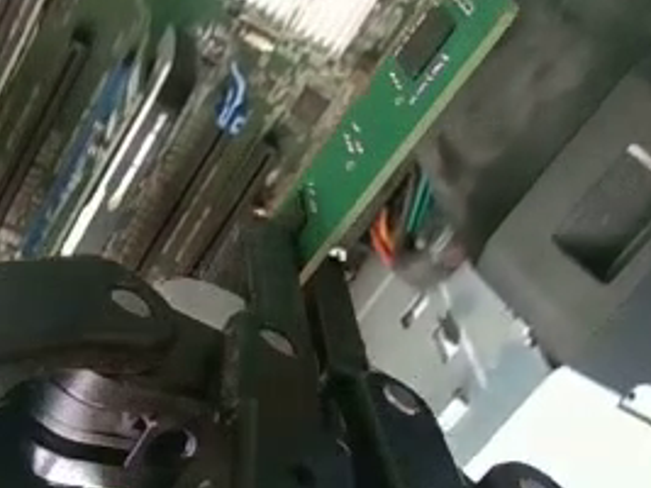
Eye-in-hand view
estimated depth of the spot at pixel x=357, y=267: 16.1 inches
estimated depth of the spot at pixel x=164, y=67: 11.9 inches
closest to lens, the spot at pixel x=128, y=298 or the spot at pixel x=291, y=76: The spot at pixel x=128, y=298
